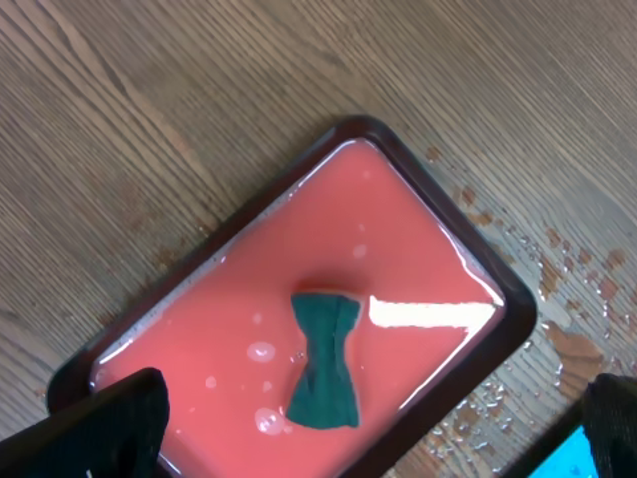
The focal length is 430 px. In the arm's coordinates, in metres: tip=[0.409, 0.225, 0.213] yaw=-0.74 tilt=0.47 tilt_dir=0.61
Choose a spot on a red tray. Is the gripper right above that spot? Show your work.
Red tray: at (376, 425)
Where the gripper would land: (342, 293)
Error right in the picture ≈ 0.027 m
Error up in the picture ≈ -0.097 m
Picture right, in the arm's axes = (cos(yaw), sin(yaw)) = (cos(-0.74), sin(-0.74)) = (0.738, -0.674)
Picture up, in the arm's axes = (-sin(yaw), cos(yaw)) = (0.674, 0.738)
Move = error right · picture right + error up · picture up = 0.027 · (0.738, -0.674) + (-0.097) · (0.674, 0.738) = (-0.045, -0.090) m
Target = tip + move = (0.409, 0.225) + (-0.045, -0.090) = (0.364, 0.135) m
Distance to move = √((-0.045)² + (-0.090)²) = 0.101 m
Lined up (within 0.02 m)? 0.101 ≥ 0.02, so no
